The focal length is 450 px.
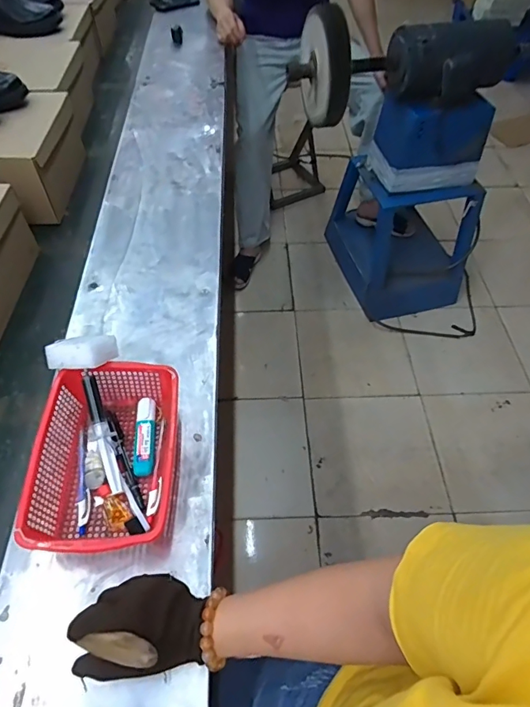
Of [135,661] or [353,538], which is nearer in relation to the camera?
[135,661]

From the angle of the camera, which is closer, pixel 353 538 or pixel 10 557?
pixel 10 557

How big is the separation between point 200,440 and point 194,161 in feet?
2.208

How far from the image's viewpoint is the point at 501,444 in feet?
4.633

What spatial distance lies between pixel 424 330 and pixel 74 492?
1.477 meters

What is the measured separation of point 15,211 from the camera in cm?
72.6

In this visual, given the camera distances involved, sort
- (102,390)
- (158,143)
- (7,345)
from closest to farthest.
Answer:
(102,390) < (7,345) < (158,143)

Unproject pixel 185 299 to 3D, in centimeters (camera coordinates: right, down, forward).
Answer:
(-12.9, -8.9, 73.4)

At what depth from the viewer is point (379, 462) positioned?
1.373 meters

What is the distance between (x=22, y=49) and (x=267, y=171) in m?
0.906

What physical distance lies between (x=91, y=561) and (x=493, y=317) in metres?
1.704

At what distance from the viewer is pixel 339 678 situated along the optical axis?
43.9 cm

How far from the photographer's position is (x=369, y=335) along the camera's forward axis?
1683 mm

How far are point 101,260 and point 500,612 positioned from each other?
748 millimetres

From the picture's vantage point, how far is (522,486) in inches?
52.61

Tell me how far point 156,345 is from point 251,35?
1.411m

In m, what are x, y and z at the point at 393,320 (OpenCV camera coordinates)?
(0.501, -0.126, 1.740)

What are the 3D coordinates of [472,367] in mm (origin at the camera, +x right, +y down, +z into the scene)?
(763, 51, 1641)

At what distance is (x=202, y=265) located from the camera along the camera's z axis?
2.565 feet

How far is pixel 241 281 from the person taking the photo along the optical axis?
1.797 meters

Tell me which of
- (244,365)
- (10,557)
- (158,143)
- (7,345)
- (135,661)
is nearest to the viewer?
(135,661)

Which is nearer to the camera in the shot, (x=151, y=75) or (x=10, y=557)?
(x=10, y=557)

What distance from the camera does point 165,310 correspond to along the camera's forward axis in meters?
0.719
